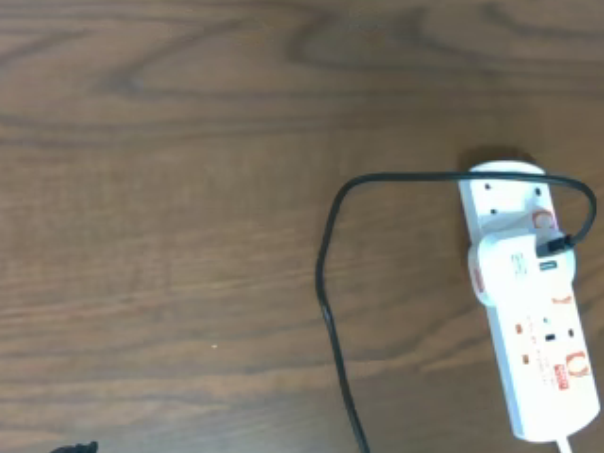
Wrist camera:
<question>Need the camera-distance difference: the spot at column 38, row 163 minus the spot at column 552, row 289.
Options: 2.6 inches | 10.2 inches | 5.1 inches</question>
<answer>2.6 inches</answer>
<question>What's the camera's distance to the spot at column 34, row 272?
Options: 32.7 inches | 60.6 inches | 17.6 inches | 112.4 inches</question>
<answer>17.6 inches</answer>
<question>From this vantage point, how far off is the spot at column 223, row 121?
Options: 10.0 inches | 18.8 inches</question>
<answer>18.8 inches</answer>
